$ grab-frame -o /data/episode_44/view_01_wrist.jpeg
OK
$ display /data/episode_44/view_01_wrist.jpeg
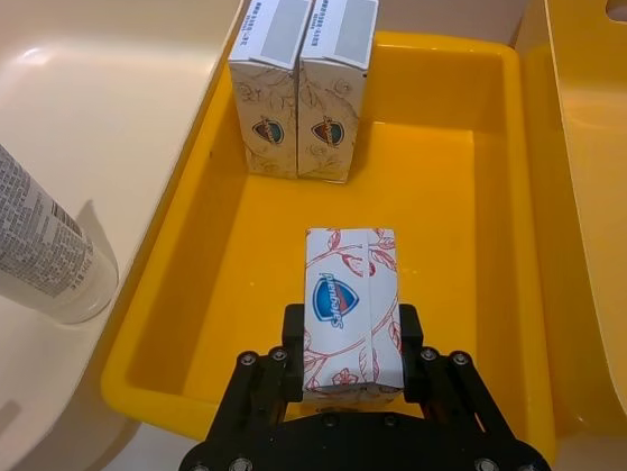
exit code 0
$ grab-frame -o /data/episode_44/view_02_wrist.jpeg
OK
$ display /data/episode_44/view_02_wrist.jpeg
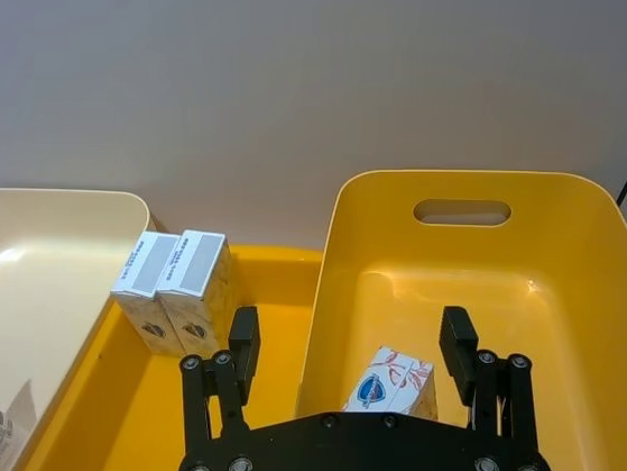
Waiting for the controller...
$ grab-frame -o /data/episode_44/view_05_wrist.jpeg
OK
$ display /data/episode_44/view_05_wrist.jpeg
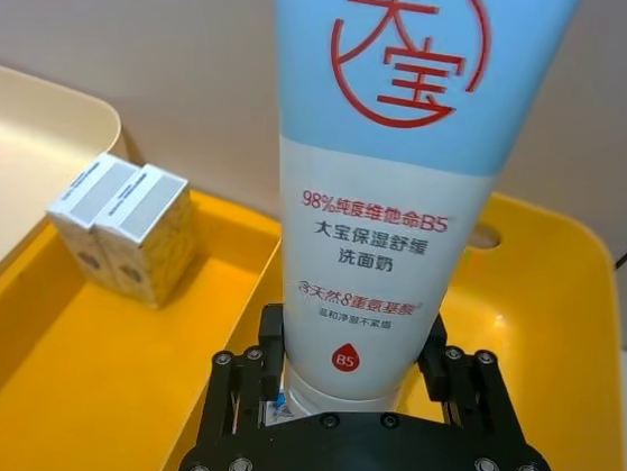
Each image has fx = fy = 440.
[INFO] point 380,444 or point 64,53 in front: point 380,444
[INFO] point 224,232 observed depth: 14.0 inches
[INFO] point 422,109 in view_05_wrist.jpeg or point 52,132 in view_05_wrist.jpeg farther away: point 52,132 in view_05_wrist.jpeg
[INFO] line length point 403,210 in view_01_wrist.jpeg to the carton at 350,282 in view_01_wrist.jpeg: 5.9 inches
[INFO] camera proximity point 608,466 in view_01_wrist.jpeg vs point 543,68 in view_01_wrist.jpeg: point 608,466 in view_01_wrist.jpeg
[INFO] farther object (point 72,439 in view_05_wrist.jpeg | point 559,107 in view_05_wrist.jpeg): point 72,439 in view_05_wrist.jpeg
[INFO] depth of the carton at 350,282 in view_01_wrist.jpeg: 6.2 inches
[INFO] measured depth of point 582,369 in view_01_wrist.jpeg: 5.7 inches
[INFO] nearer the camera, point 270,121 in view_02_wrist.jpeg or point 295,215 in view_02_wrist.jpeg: point 270,121 in view_02_wrist.jpeg
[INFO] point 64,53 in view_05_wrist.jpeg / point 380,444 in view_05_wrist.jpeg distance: 15.9 inches
